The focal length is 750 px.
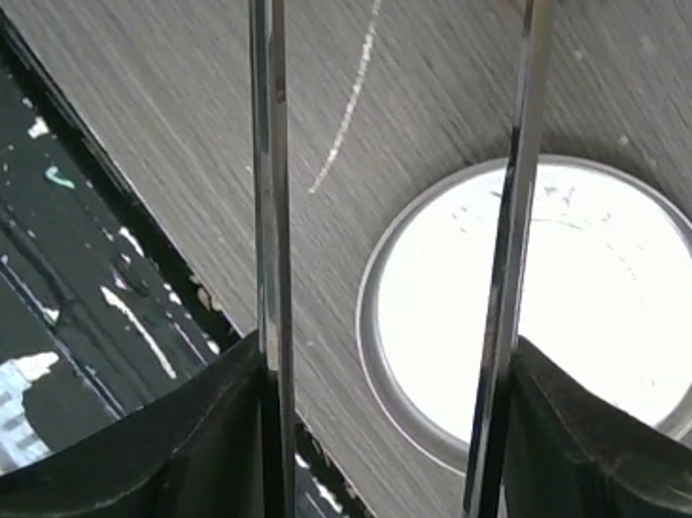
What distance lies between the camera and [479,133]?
0.270m

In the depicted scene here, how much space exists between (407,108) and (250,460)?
18.1 cm

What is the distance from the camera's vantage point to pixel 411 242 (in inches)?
11.27

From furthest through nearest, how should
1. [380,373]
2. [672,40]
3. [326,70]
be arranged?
1. [380,373]
2. [326,70]
3. [672,40]

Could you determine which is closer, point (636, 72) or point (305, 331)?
point (636, 72)

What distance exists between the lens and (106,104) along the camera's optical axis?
0.299 meters

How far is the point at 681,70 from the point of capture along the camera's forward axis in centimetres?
24.8

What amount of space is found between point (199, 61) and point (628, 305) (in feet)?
0.615

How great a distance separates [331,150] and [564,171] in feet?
0.286

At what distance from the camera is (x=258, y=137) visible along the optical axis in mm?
287

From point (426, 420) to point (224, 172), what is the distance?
131 mm

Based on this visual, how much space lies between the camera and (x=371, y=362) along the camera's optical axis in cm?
30.2

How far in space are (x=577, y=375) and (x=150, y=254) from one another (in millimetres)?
183

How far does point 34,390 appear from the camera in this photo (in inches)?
13.71

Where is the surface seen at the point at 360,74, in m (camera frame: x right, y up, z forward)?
(0.006, 0.068, 0.273)

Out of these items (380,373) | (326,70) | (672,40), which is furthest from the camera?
(380,373)

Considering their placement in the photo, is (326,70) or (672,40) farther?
(326,70)

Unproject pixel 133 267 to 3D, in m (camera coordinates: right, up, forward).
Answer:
(-0.089, -0.004, 0.320)

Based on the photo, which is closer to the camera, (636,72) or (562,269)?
(636,72)

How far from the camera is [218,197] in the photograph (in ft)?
0.989

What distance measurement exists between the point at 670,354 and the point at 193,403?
0.746 feet

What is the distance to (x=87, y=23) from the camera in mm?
289

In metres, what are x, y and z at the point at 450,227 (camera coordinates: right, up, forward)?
(0.040, 0.012, 0.282)
